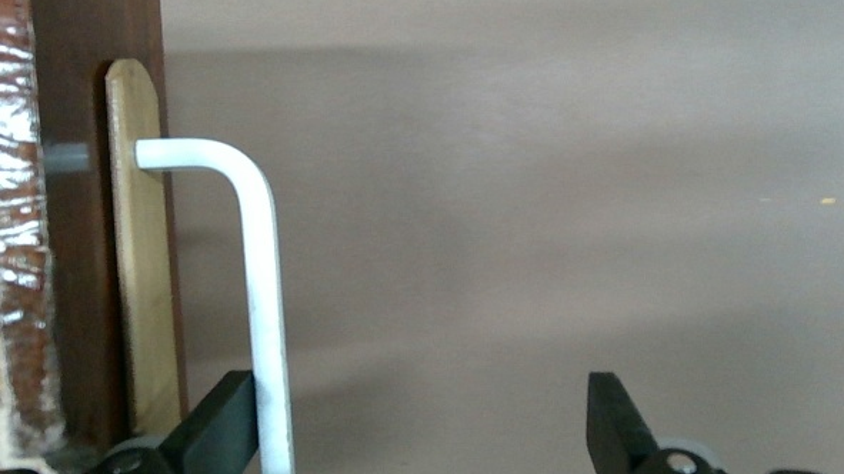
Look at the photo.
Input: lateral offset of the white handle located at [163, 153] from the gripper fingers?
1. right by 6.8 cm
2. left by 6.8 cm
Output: 2
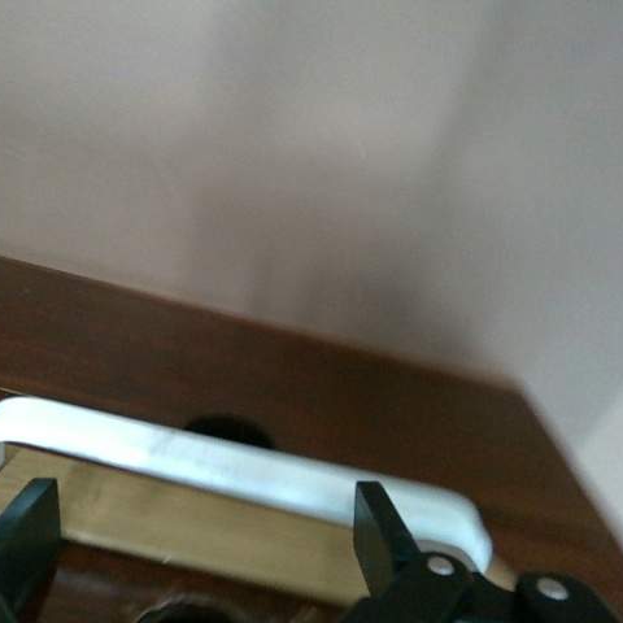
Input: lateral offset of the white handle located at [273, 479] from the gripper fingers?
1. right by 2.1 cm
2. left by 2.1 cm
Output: 1
